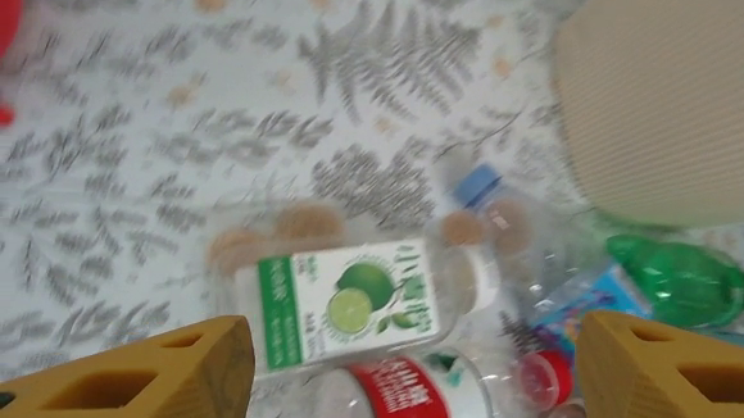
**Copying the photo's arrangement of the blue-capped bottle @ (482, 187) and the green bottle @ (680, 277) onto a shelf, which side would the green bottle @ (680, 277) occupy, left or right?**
right

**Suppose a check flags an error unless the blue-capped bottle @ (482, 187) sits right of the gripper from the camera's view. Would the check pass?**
yes

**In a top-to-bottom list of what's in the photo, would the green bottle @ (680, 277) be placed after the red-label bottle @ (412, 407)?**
no

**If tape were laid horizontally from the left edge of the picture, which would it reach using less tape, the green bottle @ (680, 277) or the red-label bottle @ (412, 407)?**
the red-label bottle

